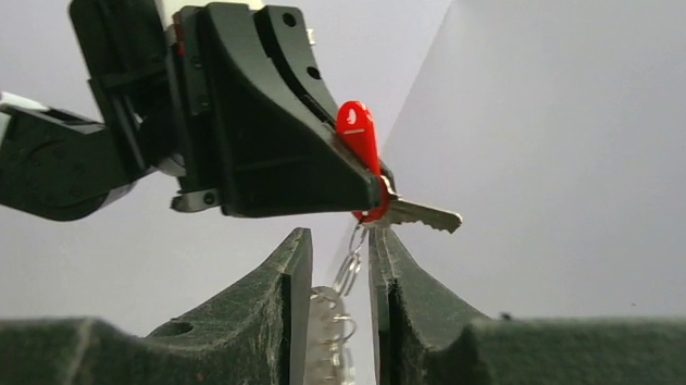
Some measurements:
Relative to my fingers, the small silver key is on my right.
Relative to the camera, the red curved crescent clip sits at a depth of 18.7 centimeters.
The left-right offset of the red curved crescent clip with respect to the end effector is 0.4 centimeters to the right.
Only counting the approach direction, the small silver key is forward of the fingertip plane by 2.4 centimeters.
